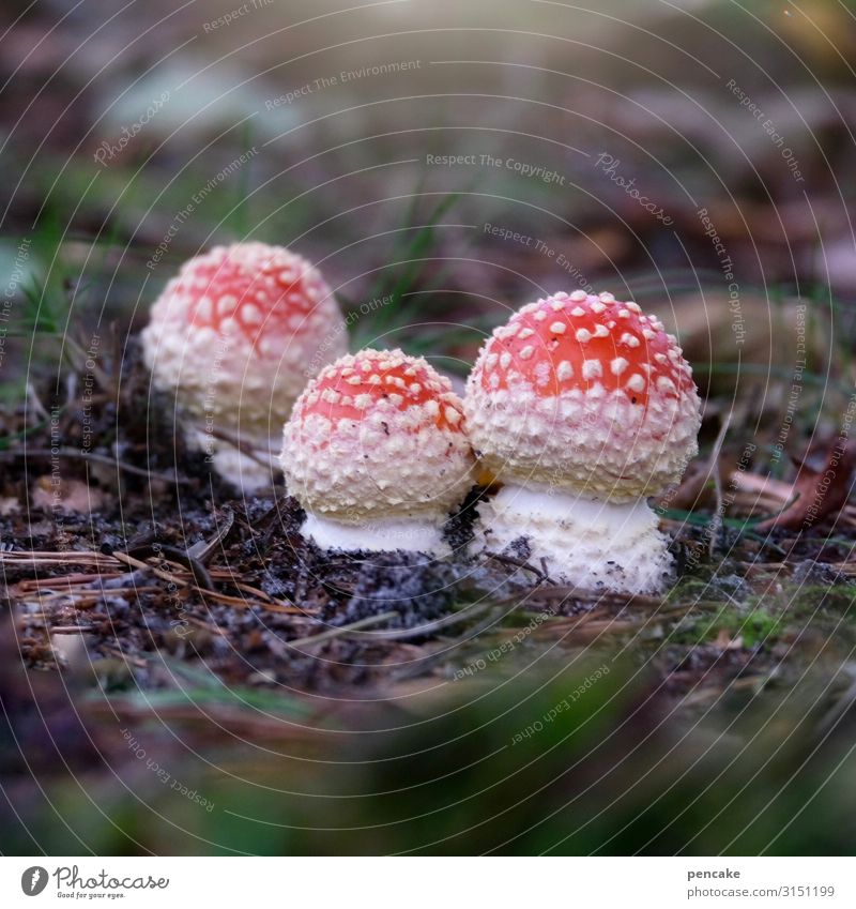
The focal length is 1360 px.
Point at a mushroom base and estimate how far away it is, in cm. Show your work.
Position in the image: (578, 538)
Endpoints: (479, 512), (672, 563)
Size in pixels = sqrt((672 - 479)^2 + (563 - 512)^2) = 200 px
Actual size: about 5.0 cm
Distance from the camera = focal length * actual size / size in pixels = 1360 * 5.0 / 200 = 34.0 cm
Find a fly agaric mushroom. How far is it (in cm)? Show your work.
Position in the image: (582, 438)
Endpoints: (574, 292), (595, 588)
Size in pixels = sqrt((595 - 574)^2 + (588 - 292)^2) = 297 px
Actual size: about 7.2 cm
Distance from the camera = focal length * actual size / size in pixels = 1360 * 7.2 / 297 = 33.0 cm
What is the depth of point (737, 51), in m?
0.360
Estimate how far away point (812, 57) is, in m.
0.354
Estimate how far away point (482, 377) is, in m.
0.333
